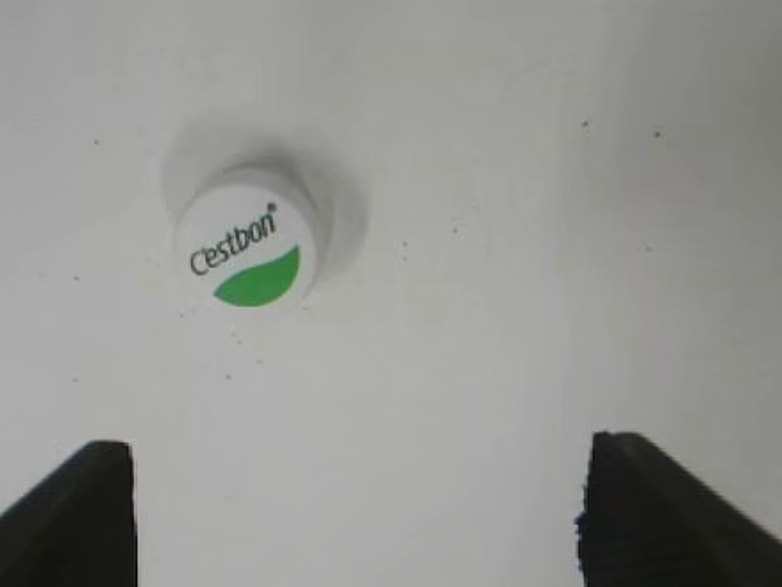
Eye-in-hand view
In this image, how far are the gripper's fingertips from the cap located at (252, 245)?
The gap from the gripper tips to the cap located at (252, 245) is around 7.1 centimetres.
